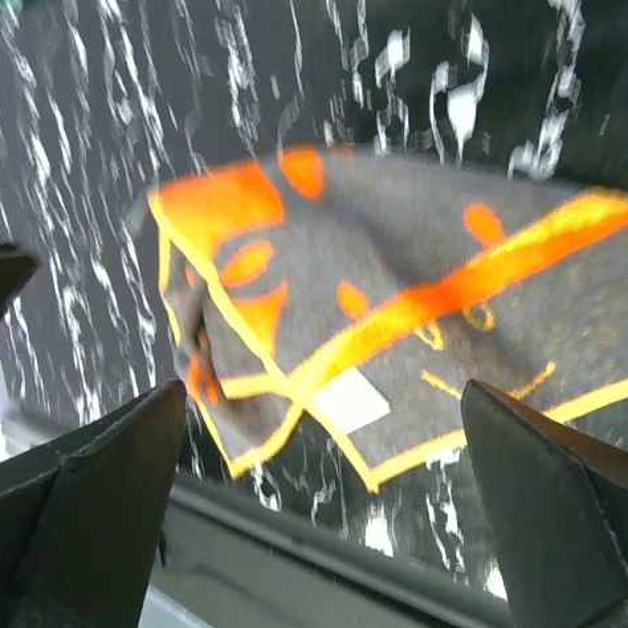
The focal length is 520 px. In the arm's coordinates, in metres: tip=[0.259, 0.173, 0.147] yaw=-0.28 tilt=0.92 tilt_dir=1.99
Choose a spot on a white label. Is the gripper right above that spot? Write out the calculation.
White label: pixel (347, 400)
Spot straight below the gripper: (499, 318)
Error right in the image ≈ -0.087 m
Error up in the image ≈ -0.060 m
Image right, in the arm's axes = (cos(yaw), sin(yaw)) = (cos(-0.28), sin(-0.28)) = (0.961, -0.276)
Image up, in the arm's axes = (-sin(yaw), cos(yaw)) = (0.276, 0.961)
Move = error right × image right + error up × image up = -0.087 × (0.961, -0.276) + (-0.060) × (0.276, 0.961) = (-0.100, -0.034) m
Target = tip + move = (0.259, 0.173) + (-0.100, -0.034) = (0.159, 0.139) m
Length of the move = √((-0.100)² + (-0.034)²) = 0.106 m
Lined up (within 0.02 m)? 0.106 ≥ 0.02, so no
